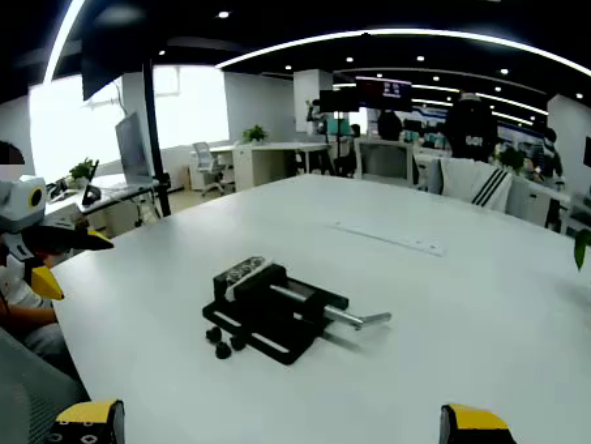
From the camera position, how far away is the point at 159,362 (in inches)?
9.91

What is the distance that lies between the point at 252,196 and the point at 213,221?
25.0cm

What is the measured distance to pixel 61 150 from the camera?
9.429ft

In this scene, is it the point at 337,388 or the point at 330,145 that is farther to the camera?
the point at 330,145

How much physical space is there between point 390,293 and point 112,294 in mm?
454

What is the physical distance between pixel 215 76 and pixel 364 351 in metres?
5.948

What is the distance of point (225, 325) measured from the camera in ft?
1.019

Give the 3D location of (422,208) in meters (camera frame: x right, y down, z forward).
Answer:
(0.398, -0.056, 0.809)

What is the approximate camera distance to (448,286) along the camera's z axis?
39.4cm

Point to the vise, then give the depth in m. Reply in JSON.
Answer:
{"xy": [272, 301], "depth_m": 0.325}

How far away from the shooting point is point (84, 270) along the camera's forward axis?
470 millimetres

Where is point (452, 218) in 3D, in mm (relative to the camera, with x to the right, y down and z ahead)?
(464, -29, 729)

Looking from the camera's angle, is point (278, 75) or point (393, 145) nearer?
point (393, 145)

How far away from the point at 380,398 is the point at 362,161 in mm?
2214

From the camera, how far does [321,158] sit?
169.53 inches

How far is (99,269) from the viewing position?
0.472m

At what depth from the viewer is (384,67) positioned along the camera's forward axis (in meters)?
5.116

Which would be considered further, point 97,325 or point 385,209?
point 385,209
